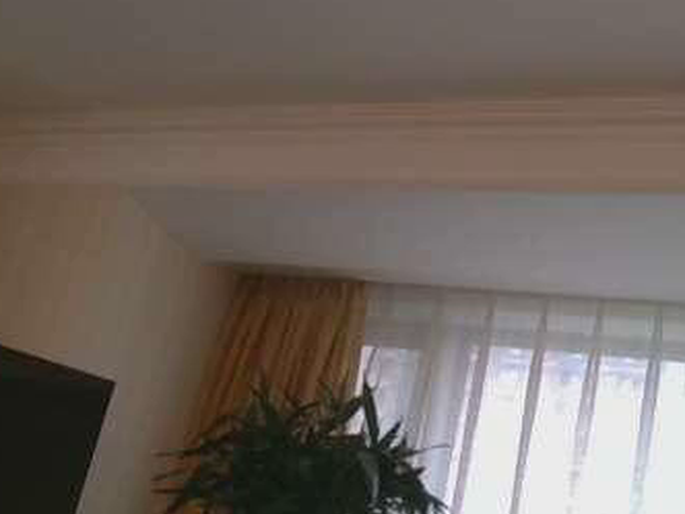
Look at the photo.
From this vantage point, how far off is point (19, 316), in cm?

240.3 cm.

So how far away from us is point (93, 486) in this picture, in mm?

2417 mm.

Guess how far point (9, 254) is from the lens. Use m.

2.529 m.

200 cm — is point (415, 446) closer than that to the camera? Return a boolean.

False

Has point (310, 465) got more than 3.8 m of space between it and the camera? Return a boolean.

False

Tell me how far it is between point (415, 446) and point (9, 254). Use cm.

143.1 cm.

